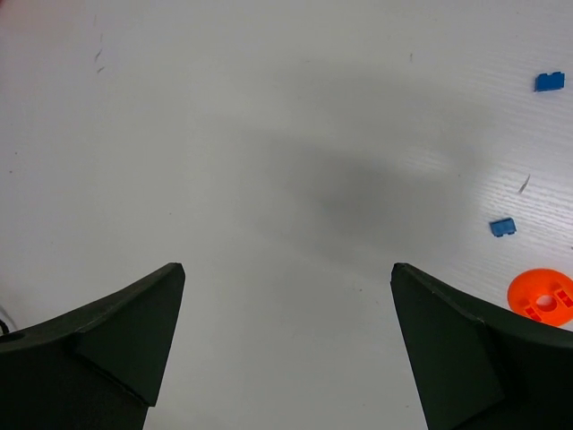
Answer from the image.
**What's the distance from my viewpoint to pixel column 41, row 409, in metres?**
The camera is 0.065 metres from pixel column 41, row 409.

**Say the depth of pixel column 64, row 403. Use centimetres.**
About 7.1 centimetres from the camera.

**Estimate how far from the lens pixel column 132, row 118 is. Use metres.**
The camera is 0.412 metres from pixel column 132, row 118.

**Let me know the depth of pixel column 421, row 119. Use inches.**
11.3 inches from the camera.

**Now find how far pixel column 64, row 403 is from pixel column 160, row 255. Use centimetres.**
About 37.1 centimetres, straight-line.

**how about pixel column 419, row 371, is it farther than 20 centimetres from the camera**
no

